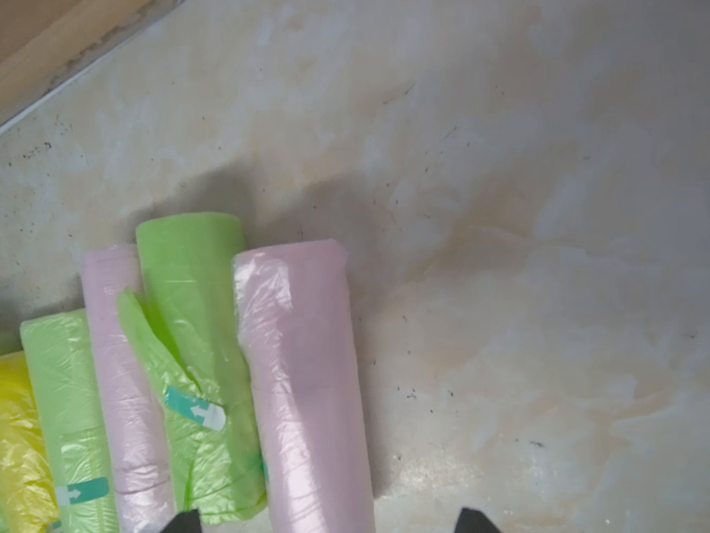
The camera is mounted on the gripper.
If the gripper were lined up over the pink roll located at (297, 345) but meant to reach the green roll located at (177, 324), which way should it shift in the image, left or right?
Left
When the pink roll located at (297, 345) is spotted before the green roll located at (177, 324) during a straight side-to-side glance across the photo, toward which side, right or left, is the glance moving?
Left
